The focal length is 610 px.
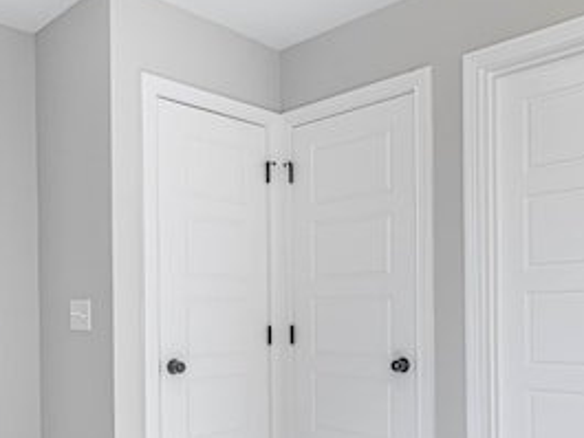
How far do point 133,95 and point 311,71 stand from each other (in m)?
0.88

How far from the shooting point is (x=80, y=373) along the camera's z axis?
2.65 metres

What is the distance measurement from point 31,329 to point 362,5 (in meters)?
2.13

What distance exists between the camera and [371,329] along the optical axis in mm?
2639

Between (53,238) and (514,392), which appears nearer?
(514,392)

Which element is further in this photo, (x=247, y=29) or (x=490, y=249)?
(x=247, y=29)

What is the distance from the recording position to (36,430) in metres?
2.89

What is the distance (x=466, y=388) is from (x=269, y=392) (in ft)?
3.46

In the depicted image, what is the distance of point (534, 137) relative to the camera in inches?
89.7

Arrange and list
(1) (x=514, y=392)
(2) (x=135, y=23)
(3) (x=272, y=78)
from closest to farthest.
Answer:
(1) (x=514, y=392) → (2) (x=135, y=23) → (3) (x=272, y=78)

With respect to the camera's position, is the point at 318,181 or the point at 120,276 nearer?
the point at 120,276

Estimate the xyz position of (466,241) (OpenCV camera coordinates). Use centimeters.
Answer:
(68, 10, 235)

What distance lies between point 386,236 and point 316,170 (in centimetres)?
54

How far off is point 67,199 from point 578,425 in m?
2.31

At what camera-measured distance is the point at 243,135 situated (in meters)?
3.02

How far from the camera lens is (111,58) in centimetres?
261

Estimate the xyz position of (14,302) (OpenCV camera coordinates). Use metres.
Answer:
(-1.31, 0.41, 2.93)

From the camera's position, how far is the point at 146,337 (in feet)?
8.29

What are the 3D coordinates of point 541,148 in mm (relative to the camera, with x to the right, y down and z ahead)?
(916, -245, 2254)

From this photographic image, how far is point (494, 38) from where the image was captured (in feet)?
7.81

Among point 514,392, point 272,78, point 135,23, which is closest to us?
point 514,392

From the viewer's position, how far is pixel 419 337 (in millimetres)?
2432

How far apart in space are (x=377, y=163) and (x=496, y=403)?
113cm
